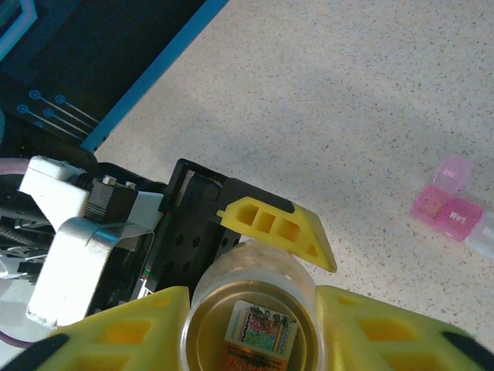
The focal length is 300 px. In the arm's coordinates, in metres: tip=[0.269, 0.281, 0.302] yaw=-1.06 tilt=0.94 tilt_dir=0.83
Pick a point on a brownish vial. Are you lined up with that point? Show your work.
Brownish vial: pixel (248, 287)
Where the gripper would land if it went straight down: (252, 300)
Error right in the picture ~ 0.003 m
Error up in the picture ~ 0.003 m
Picture right, in the arm's axes = (cos(yaw), sin(yaw)) = (cos(-1.06), sin(-1.06)) = (0.489, -0.872)
Picture up, in the arm's axes = (-sin(yaw), cos(yaw)) = (0.872, 0.489)
Move = error right * picture right + error up * picture up = 0.003 * (0.489, -0.872) + 0.003 * (0.872, 0.489) = (0.004, -0.001) m
New position = tip + move = (0.269, 0.281) + (0.004, -0.001) = (0.273, 0.280) m
Length of the move = sqrt(0.004**2 + (-0.001)**2) = 0.004 m
Lined up (within 0.02 m)? 0.004 < 0.02, so yes
